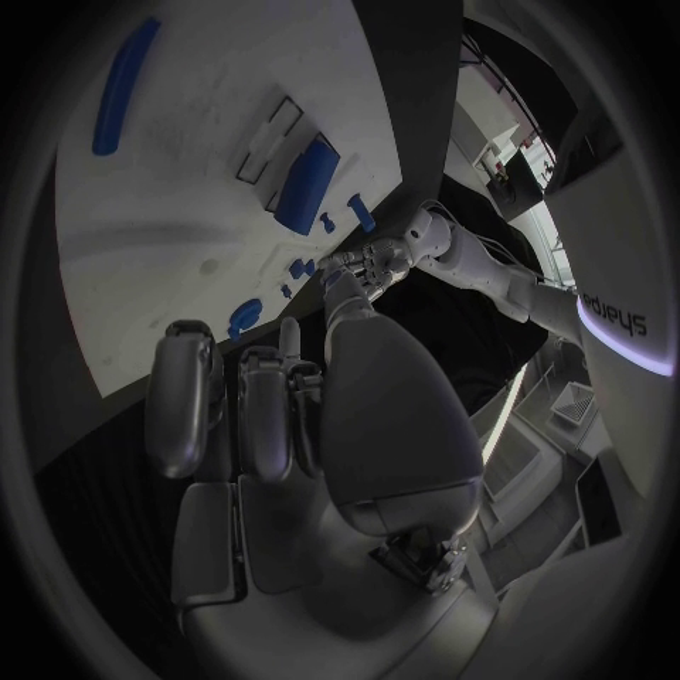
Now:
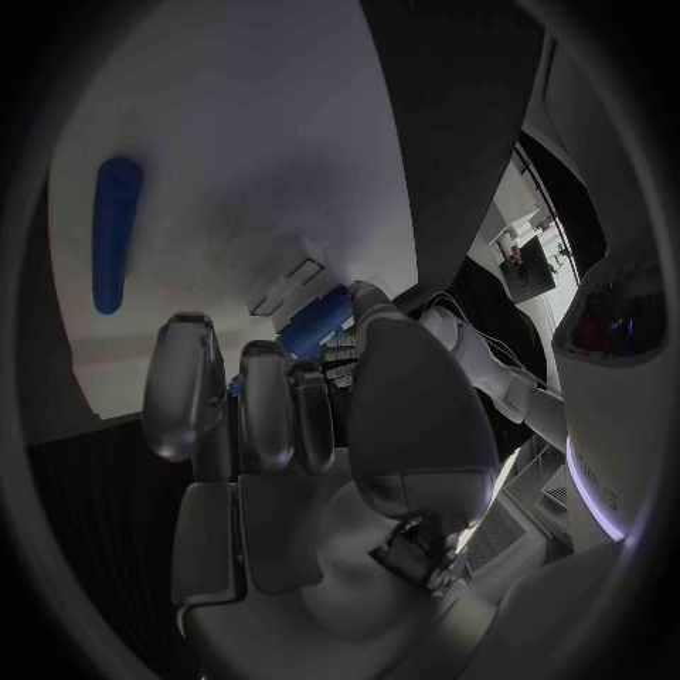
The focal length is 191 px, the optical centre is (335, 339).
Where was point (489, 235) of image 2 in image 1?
[471, 155]
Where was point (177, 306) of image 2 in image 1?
[166, 177]
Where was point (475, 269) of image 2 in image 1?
[462, 191]
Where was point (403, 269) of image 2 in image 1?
[384, 154]
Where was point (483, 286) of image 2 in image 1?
[472, 206]
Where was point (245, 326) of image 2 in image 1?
[233, 215]
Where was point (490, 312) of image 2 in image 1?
[482, 230]
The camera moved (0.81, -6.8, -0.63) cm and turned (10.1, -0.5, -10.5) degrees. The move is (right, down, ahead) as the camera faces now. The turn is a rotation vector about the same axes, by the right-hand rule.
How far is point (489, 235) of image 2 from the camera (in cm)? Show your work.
Match in image 1: (471, 155)
Lens distortion: too large to triangulate
Depth by eye ≈ 113.6 cm
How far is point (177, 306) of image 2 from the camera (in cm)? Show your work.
Match in image 1: (166, 177)
Lens distortion: too large to triangulate
Depth by eye ≈ 9.7 cm
